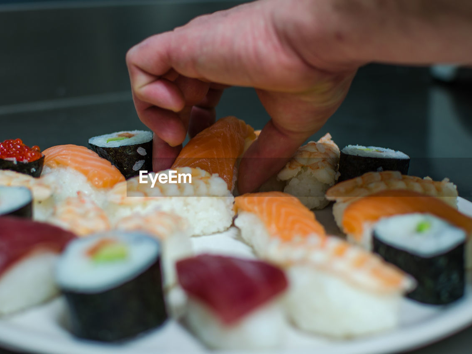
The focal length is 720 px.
The camera is separated from the red tuna slice at (229, 284) by 8.7 inches.
Between the nori seaweed wrapper at (119, 308) and the orange salmon slice at (280, 214), the more distant from the lens is the orange salmon slice.
The spot at pixel (93, 173) appears at a camera distance of 13.6 inches.
